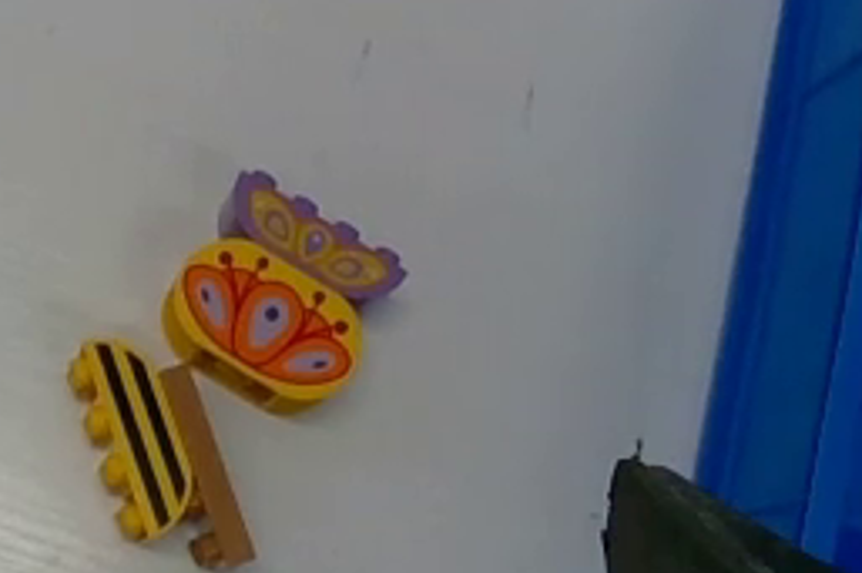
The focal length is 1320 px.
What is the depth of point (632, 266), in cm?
48.1
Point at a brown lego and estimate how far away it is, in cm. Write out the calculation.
Position in the image: (223, 544)
Opposite edges: (163, 373), (228, 567)
Apparent size = √((228 - 163)² + (567 - 373)²) = 205 px
True size ≈ 6.2 cm
Depth = focal length · true size / apparent size = 1320 · 6.2 / 205 = 39.9 cm
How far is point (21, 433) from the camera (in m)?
0.419
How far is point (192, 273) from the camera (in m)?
0.411
